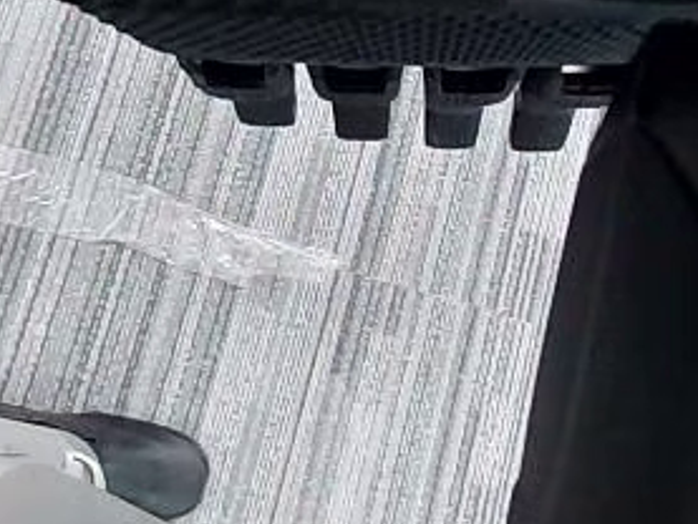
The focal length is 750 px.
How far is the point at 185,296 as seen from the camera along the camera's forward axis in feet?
1.948

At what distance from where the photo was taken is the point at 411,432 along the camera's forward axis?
2.032 feet

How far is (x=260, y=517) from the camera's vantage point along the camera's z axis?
596 millimetres

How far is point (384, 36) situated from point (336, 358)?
55.1 centimetres

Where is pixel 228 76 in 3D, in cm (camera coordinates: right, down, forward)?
(-1.8, -2.8, 11.4)

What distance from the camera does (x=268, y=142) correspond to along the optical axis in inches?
24.03

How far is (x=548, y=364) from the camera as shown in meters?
0.063

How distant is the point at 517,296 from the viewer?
0.641 metres

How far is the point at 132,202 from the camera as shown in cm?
59.0

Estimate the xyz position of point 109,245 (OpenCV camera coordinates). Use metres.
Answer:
(-0.181, -0.014, 0.586)

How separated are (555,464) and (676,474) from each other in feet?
0.046

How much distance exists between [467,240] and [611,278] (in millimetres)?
592

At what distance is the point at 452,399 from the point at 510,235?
0.148 m

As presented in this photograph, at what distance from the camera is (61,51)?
0.587 m

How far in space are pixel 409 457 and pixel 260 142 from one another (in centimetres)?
28.3

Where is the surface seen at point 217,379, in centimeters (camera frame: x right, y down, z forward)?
(-10.0, 8.9, 59.5)

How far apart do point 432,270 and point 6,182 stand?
1.094ft

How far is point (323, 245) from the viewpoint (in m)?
0.614
